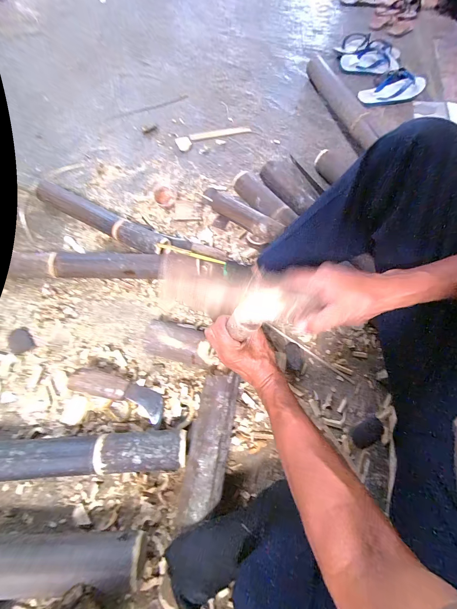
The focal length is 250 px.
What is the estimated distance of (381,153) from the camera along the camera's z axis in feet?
1.197

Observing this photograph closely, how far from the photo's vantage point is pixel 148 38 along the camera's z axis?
107.8 cm

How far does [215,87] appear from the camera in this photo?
3.381 ft

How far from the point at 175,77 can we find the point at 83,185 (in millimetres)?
657

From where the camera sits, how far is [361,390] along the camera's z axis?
1.887 feet

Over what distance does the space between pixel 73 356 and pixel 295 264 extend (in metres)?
0.515

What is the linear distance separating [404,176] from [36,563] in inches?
30.56

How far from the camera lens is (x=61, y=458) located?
433 mm

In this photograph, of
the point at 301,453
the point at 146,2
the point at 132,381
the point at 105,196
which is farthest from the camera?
the point at 146,2

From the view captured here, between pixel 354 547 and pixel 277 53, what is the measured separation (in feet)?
5.458

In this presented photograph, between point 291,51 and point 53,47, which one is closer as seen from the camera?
point 53,47

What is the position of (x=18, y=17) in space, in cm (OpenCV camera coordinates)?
(-90.1, -123.3, 109.4)

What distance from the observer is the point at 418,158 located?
1.146ft

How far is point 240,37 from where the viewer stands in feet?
3.908

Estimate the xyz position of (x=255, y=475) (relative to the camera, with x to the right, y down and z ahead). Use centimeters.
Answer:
(5.4, 33.8, 50.4)

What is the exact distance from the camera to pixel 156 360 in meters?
0.581

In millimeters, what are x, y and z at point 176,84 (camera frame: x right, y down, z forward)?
(-205, -876, 1014)

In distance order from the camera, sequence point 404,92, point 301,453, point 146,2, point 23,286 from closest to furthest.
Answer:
point 301,453 → point 23,286 → point 404,92 → point 146,2

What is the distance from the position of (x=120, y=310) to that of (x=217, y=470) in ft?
1.347

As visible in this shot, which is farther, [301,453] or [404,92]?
[404,92]

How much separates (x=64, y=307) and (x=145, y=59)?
3.584 ft

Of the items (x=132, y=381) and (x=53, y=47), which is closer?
(x=132, y=381)

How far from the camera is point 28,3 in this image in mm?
1132
